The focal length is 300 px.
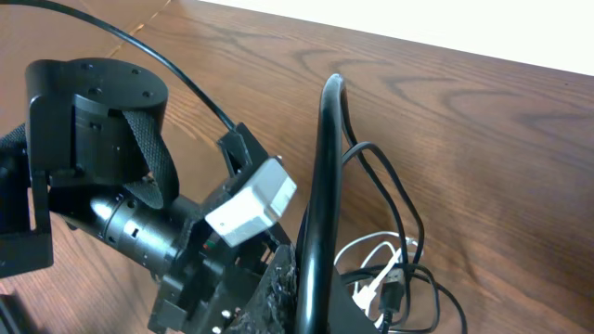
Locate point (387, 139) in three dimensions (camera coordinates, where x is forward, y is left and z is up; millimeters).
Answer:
(456, -141, 39)

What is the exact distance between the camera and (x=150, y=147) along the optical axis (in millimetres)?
183

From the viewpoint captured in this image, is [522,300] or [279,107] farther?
[279,107]

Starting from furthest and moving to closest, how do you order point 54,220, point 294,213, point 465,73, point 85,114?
point 54,220, point 465,73, point 294,213, point 85,114

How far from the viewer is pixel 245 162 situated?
0.176 m

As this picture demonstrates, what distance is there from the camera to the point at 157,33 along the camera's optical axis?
2.593 feet

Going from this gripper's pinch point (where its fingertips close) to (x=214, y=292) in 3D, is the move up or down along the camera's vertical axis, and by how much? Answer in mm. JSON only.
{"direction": "down", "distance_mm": 40}

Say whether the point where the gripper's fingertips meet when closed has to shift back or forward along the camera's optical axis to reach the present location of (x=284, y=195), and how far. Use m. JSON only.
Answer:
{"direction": "forward", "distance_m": 0.075}

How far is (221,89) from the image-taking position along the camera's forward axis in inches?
24.09

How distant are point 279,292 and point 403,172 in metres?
0.392

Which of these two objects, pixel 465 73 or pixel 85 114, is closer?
pixel 85 114

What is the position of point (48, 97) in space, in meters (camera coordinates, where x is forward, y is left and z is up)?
(0.148, 0.122, 0.034)

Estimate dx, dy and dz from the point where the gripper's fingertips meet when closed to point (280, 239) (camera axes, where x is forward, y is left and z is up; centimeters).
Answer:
(13.5, 1.0, -2.2)

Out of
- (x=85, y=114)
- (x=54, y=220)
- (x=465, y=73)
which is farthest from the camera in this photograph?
(x=54, y=220)

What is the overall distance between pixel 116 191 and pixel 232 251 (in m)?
0.089

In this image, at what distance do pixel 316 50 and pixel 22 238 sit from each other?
1.771ft

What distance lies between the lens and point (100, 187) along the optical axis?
0.656 ft

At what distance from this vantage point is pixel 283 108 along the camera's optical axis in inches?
21.36

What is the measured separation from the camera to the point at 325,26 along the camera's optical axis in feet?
2.041

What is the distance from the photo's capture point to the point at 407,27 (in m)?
0.522

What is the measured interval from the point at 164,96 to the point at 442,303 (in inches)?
13.80

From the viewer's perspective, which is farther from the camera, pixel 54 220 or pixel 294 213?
pixel 54 220

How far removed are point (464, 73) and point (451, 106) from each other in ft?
0.223

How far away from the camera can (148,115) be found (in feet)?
0.571

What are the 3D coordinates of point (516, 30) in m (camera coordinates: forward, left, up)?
(0.426, -0.318, 0.194)

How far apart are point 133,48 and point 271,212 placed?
82.2 centimetres

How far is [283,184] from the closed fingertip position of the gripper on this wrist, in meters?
0.082
